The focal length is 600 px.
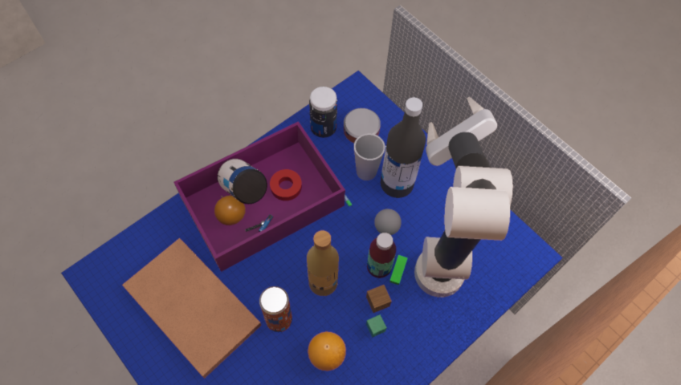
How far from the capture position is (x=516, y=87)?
2.323 m

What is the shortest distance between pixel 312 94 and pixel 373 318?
49.7cm

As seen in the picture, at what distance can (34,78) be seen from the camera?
7.547 ft

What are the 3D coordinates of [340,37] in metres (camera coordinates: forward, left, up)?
(2.423, 0.002, 0.626)

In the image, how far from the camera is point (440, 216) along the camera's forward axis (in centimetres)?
131.7

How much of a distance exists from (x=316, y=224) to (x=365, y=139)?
0.215 metres

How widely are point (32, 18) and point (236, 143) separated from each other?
3.445 ft

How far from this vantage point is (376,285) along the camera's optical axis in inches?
48.91

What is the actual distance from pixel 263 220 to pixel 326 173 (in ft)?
0.559

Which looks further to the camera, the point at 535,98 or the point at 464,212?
the point at 535,98

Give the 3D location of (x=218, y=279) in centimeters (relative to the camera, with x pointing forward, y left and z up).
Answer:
(121.8, 24.8, -17.6)

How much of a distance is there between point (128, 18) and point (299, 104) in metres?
0.824

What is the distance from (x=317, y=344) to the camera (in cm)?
112.1

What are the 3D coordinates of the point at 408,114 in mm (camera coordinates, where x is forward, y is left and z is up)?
(1094, -124, 143)

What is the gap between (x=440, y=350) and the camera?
1183mm

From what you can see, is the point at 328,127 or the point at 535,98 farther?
the point at 535,98

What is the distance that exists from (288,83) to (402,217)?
1154 millimetres

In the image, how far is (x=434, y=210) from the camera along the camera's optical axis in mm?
1324

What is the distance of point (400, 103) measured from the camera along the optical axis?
1674mm

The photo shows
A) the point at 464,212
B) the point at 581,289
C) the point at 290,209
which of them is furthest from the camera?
the point at 581,289

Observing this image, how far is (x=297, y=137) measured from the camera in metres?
1.375

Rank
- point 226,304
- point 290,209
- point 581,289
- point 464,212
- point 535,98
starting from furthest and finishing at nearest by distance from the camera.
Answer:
point 535,98 → point 581,289 → point 290,209 → point 226,304 → point 464,212
